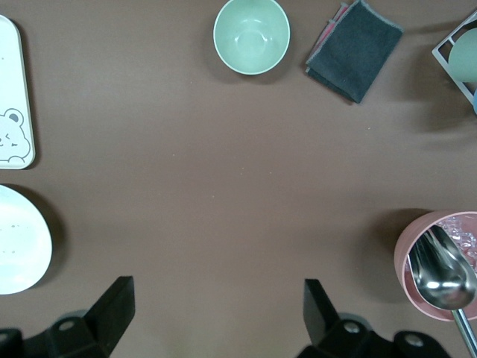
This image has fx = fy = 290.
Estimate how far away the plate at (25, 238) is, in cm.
58.0
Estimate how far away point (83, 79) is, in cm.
51.9
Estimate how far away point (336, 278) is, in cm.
58.2
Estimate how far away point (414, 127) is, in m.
0.525
